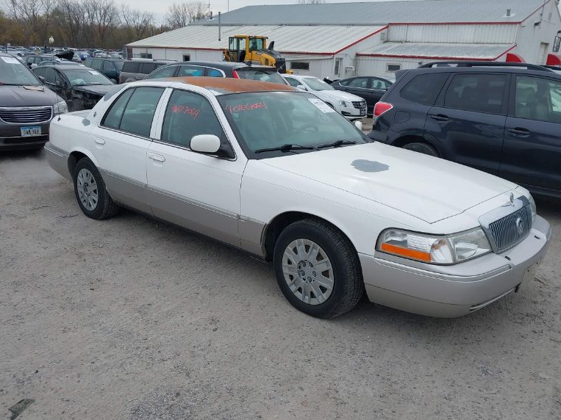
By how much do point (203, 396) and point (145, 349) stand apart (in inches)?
24.9

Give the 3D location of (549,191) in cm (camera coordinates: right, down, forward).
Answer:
(312, -22, 568)

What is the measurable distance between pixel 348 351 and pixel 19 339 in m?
2.22

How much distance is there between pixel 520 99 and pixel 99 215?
512 cm

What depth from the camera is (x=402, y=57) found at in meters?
29.0

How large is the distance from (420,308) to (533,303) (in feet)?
4.61

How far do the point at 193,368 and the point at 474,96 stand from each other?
16.5 feet

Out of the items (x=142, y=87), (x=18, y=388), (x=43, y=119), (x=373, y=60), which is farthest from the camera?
(x=373, y=60)

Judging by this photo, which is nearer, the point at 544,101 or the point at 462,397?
the point at 462,397

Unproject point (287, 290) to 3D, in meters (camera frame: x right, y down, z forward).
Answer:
(0.05, 0.62, 3.70)

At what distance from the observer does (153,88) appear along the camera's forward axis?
4.73 m

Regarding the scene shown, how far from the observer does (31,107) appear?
8.10m

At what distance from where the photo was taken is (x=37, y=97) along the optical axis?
842cm

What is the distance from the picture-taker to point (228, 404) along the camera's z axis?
2.69 metres

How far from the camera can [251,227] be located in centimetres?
377

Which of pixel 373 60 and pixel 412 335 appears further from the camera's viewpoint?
pixel 373 60

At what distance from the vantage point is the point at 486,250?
314 cm

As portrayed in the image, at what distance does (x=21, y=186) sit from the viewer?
6.71m

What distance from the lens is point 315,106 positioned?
4.73 metres

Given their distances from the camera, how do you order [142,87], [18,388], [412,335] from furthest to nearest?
[142,87] > [412,335] > [18,388]

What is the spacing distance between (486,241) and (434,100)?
3.77 m

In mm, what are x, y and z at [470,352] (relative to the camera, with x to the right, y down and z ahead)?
(1278, 960, 3274)

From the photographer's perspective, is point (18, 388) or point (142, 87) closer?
point (18, 388)
